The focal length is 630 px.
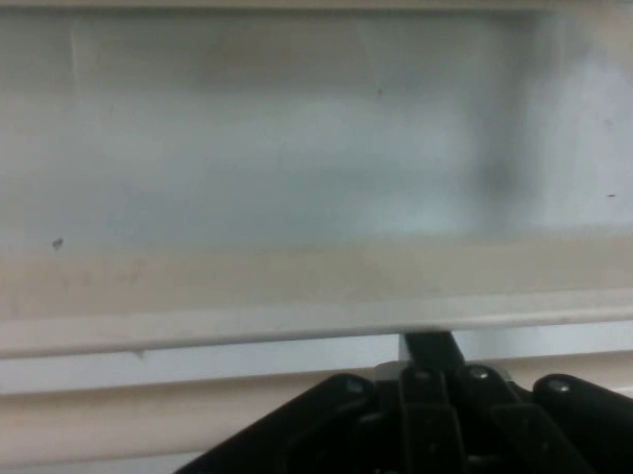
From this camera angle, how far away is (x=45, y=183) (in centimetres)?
34.9

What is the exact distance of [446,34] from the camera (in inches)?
15.99

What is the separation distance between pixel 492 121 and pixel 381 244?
0.11m

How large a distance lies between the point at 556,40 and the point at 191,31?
234 mm

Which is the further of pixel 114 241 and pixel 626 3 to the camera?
pixel 626 3

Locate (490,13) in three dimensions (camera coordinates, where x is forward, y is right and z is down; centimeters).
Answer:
(41.5, 11.4, -14.7)

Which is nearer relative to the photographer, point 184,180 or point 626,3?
point 184,180

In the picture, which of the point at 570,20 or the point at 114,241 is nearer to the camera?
the point at 114,241

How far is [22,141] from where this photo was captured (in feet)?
1.17

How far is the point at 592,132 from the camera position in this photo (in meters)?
0.39

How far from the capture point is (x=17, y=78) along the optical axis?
36.9 centimetres

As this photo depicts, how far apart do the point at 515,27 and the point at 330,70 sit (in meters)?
0.13

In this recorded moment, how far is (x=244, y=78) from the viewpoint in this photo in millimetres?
382

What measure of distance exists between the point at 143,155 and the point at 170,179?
2.1 cm

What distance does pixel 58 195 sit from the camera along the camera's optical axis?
1.140 feet

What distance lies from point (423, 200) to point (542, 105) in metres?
0.10

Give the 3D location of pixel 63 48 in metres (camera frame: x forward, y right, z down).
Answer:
(0.378, -0.149, -0.112)

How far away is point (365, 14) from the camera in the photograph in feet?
1.33

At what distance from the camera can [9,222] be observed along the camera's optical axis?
1.116 feet

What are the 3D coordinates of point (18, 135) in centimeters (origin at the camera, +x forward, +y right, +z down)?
(35.7, -16.6, -5.7)

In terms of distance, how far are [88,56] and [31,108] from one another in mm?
45
